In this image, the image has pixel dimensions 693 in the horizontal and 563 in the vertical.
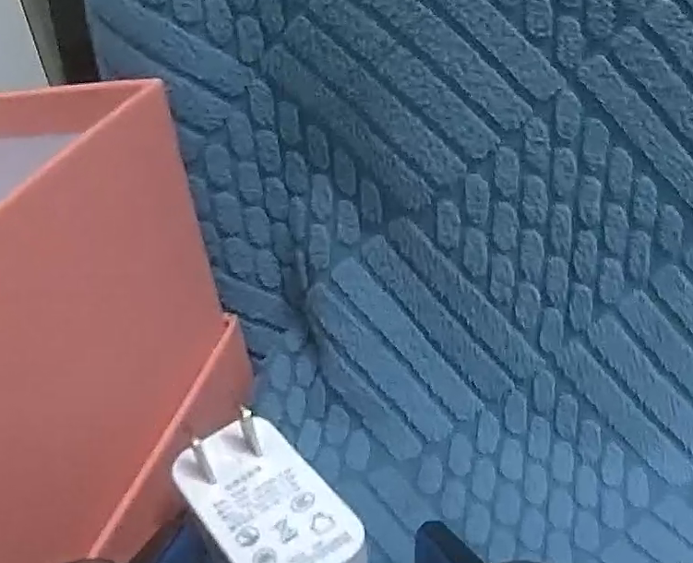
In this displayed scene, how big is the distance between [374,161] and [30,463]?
0.407 ft

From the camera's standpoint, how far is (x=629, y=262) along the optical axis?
190mm

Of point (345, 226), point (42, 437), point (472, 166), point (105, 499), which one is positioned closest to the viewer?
point (42, 437)

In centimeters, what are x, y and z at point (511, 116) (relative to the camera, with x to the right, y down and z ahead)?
(4.5, -4.6, 18.1)

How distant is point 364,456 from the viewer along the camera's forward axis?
0.215 metres

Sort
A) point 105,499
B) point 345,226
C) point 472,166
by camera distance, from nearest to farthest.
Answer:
point 105,499 → point 472,166 → point 345,226

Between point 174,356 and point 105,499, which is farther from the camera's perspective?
point 174,356

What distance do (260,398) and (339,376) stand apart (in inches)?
1.16

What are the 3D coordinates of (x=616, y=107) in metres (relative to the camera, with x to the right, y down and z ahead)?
(0.073, -0.049, 0.172)

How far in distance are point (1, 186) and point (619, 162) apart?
0.651 feet

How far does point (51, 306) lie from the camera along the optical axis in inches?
5.61

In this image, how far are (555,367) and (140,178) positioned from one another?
0.135 meters

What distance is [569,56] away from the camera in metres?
0.169

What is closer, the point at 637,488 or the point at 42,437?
the point at 42,437

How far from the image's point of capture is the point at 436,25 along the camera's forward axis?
6.81 inches

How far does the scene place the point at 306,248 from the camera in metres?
0.218

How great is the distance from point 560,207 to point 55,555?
16.4cm

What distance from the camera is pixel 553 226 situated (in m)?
0.192

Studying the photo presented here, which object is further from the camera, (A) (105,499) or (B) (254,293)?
(B) (254,293)

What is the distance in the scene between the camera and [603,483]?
200 mm

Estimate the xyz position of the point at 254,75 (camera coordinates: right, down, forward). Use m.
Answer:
(-0.026, -0.062, 0.196)

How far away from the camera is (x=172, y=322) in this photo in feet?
0.627

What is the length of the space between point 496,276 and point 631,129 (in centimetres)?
6.0
